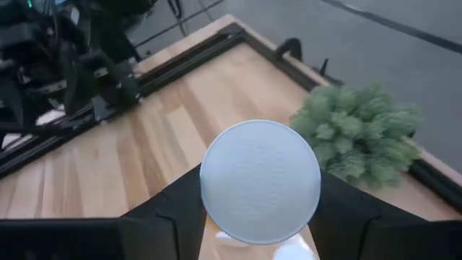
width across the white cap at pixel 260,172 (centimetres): 4.3
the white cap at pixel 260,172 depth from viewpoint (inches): 3.3
